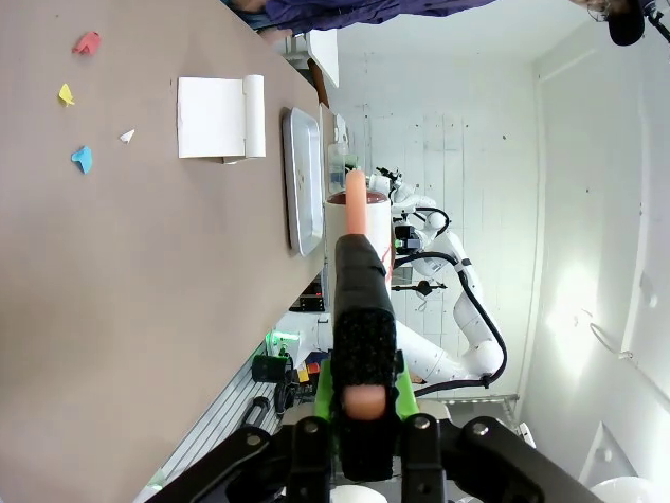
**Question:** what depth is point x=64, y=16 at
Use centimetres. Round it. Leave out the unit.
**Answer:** 22

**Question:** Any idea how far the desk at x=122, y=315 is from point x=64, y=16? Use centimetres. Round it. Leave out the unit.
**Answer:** 28

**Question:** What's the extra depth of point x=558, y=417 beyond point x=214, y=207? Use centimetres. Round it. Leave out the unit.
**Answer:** 228

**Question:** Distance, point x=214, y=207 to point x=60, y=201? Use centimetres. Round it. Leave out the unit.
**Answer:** 28

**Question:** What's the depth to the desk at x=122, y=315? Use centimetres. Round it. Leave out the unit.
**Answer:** 33

